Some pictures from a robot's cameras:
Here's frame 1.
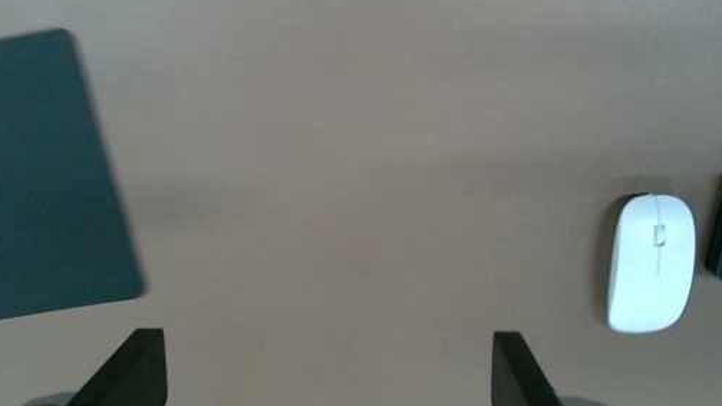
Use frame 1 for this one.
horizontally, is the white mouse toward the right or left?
right
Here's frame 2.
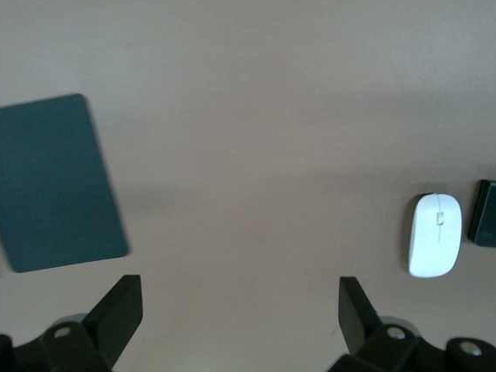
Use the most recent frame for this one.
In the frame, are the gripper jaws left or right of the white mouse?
left
